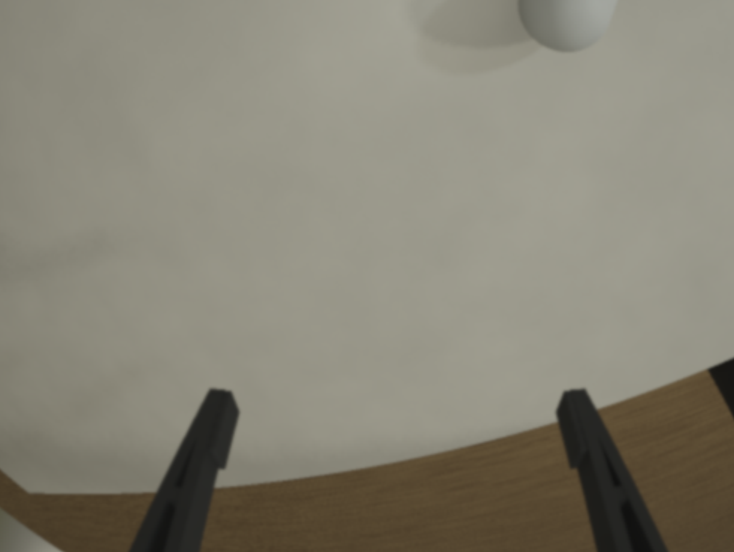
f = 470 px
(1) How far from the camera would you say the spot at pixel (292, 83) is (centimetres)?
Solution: 16.2
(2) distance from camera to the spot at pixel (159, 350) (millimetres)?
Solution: 253
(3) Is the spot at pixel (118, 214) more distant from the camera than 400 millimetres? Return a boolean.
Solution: false
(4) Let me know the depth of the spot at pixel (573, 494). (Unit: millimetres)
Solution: 1732
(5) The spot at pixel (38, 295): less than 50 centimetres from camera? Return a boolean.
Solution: true
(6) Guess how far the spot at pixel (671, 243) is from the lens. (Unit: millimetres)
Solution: 185
